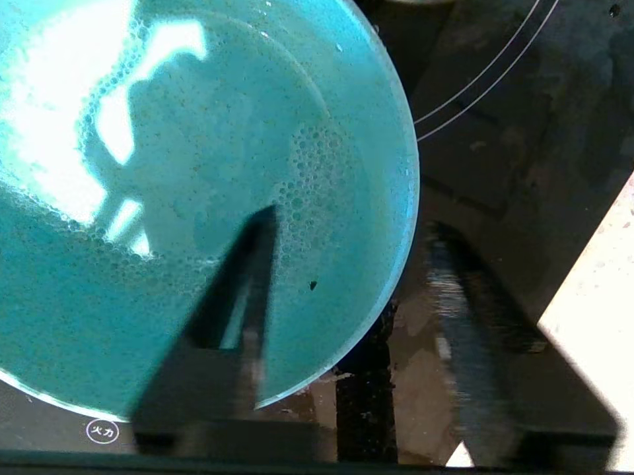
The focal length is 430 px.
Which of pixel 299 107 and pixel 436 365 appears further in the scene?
pixel 436 365

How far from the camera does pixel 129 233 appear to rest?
0.453ft

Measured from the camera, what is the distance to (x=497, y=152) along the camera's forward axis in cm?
15.1

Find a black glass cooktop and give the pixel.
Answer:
(516, 99)

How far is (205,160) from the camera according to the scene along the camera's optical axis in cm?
14.0

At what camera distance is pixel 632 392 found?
0.194 metres

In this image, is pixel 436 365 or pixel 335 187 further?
pixel 436 365

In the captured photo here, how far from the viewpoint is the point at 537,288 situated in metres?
0.171

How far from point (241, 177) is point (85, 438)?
0.400 feet

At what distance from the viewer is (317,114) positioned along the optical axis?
0.129 m

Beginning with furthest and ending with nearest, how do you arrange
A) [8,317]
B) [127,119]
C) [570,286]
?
[570,286] > [127,119] > [8,317]

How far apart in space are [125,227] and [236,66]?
2.43 inches

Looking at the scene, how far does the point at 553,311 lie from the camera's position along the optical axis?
17.5 cm

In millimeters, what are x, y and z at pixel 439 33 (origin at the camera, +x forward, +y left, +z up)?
(137, -39, 65)

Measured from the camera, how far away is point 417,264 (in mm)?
163

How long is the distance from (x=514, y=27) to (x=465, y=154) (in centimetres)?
4.2

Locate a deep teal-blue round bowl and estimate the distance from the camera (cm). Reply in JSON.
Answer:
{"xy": [86, 197], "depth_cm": 13.2}

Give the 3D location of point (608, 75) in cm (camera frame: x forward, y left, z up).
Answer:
(14.9, -10.1, 5.6)

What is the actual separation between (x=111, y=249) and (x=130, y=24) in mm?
66
